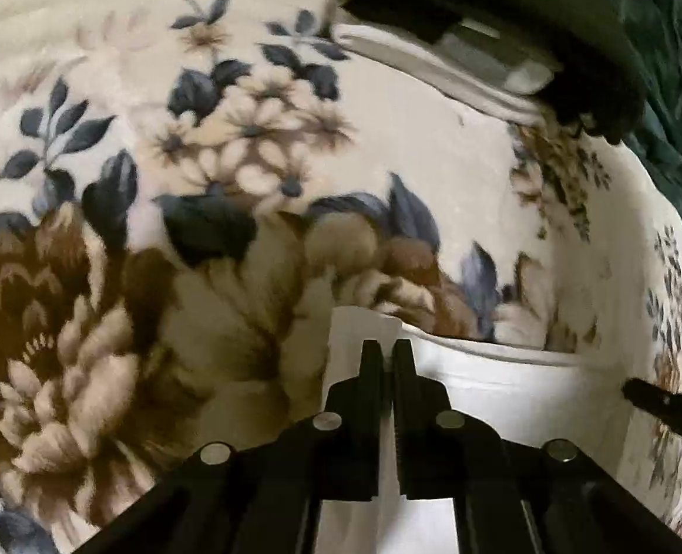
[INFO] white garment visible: yes
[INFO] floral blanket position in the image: (145, 185)
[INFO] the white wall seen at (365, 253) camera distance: white wall not visible
